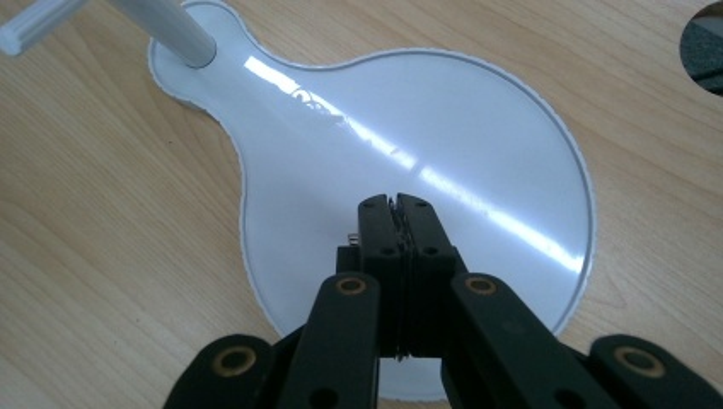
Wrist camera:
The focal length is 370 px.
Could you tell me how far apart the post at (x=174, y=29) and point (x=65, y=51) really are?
4.3 inches
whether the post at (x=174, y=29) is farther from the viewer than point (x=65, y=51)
no
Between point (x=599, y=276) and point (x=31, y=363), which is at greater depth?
point (x=31, y=363)
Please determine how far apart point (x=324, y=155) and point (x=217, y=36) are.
3.5 inches
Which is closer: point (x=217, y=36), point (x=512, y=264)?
point (x=512, y=264)
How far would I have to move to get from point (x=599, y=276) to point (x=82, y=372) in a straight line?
11.0 inches
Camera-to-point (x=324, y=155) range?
7.3 inches
